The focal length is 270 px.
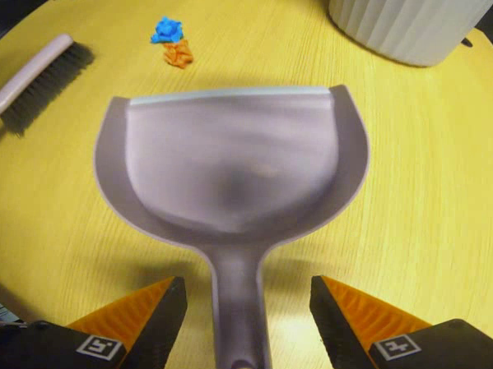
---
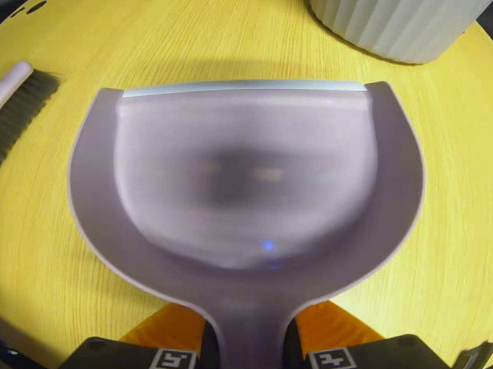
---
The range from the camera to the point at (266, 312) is 10.8 centimetres.
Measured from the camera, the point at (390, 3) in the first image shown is 16.1 centimetres away.
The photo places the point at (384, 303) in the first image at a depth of 10.4 centimetres.
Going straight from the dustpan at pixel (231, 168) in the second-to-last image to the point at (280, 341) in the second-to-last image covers 14.9 centimetres.
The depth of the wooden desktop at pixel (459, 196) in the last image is 17.8 centimetres.
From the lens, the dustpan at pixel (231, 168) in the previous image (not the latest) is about 19.5 centimetres away.
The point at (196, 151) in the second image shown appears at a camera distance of 16.2 centimetres.
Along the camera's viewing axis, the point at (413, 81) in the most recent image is 21.3 centimetres out.
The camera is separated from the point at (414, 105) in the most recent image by 20.4 centimetres.
